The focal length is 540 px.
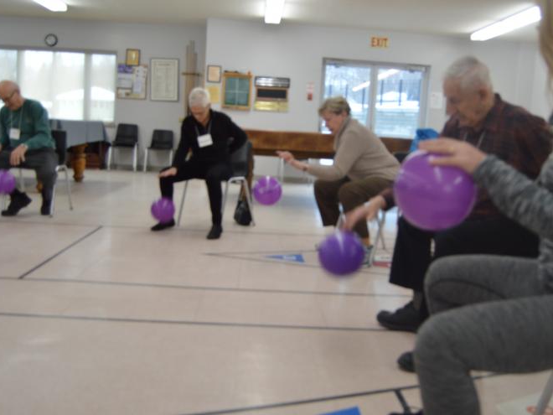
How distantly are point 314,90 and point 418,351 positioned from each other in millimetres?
8976

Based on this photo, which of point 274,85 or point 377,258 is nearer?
point 377,258

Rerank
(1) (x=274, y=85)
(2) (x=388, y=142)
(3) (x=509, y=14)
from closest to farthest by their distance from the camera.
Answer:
(2) (x=388, y=142) → (3) (x=509, y=14) → (1) (x=274, y=85)

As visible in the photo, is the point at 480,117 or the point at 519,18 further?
the point at 519,18

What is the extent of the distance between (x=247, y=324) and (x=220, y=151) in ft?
8.06

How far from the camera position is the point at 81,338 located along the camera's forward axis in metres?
2.17

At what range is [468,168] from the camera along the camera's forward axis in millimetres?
998

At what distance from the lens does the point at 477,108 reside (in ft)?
6.60

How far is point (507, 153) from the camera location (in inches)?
76.0

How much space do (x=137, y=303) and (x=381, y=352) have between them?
47.2 inches

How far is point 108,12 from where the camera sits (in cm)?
937

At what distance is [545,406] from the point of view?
1.33m

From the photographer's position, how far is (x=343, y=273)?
191 cm

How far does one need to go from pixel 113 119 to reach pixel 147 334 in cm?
880

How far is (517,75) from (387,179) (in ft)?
25.0

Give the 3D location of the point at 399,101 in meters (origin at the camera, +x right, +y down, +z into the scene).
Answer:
(2.29, -1.97, 9.95)

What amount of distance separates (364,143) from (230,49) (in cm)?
656

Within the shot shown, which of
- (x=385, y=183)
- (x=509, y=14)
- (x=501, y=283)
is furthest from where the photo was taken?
(x=509, y=14)

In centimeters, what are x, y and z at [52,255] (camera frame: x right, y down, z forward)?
(-145, 31, 352)

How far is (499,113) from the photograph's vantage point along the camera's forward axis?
1980mm

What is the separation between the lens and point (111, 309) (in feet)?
8.28

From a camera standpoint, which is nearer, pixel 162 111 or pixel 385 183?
pixel 385 183

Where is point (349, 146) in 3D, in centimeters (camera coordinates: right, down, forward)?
(48, -40, 350)
